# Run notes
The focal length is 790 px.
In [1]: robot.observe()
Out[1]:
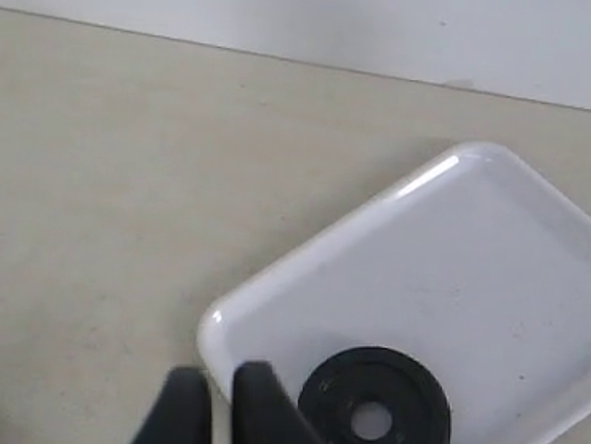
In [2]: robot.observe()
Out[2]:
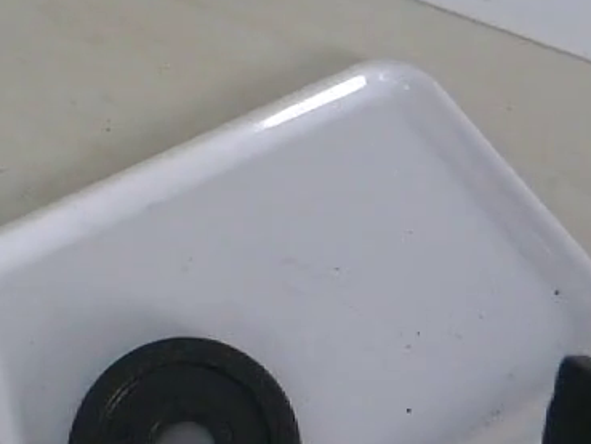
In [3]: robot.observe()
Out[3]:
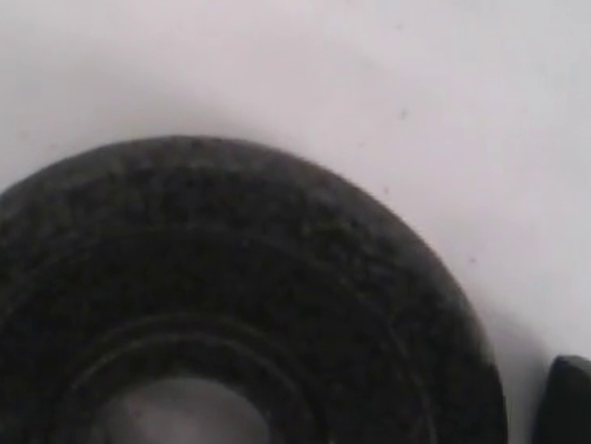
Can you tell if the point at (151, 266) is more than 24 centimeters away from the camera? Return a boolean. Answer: false
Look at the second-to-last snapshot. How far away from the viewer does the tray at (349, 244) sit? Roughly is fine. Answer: 39 centimeters
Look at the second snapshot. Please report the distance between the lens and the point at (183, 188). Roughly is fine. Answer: 40 centimeters
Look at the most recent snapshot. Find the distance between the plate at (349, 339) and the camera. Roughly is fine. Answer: 11 centimeters
